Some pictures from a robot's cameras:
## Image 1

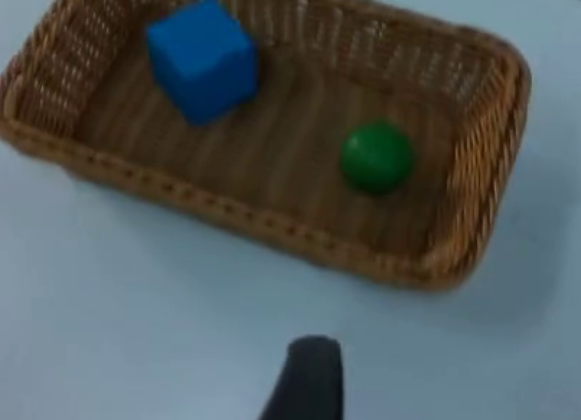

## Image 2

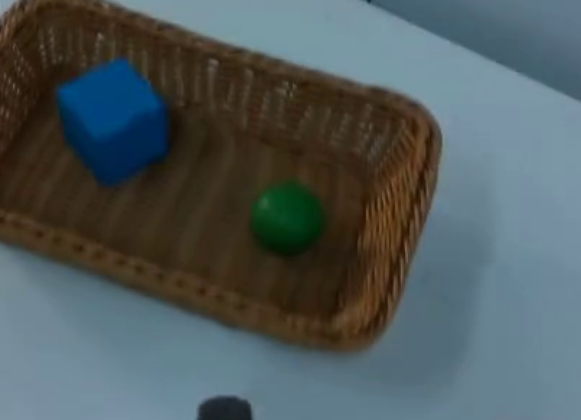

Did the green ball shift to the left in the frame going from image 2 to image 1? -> no
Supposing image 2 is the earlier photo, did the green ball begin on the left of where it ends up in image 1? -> yes
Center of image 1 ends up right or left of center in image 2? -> left
